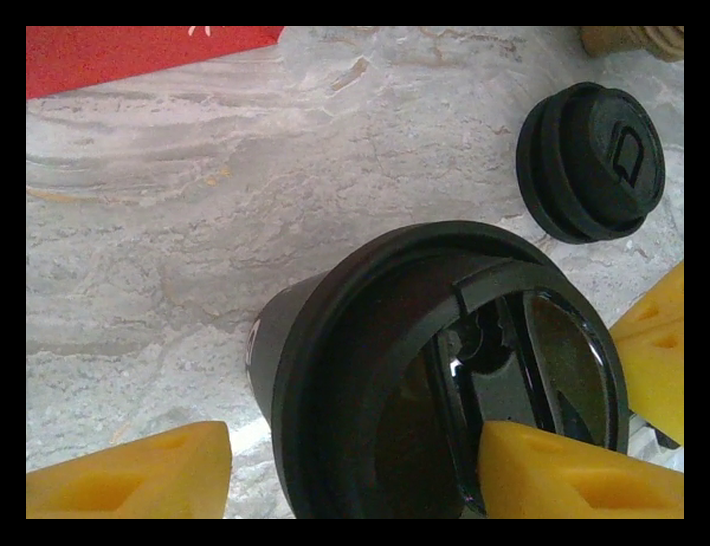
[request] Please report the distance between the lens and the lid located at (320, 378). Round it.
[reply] 4 in.
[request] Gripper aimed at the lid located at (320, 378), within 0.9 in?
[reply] Yes.
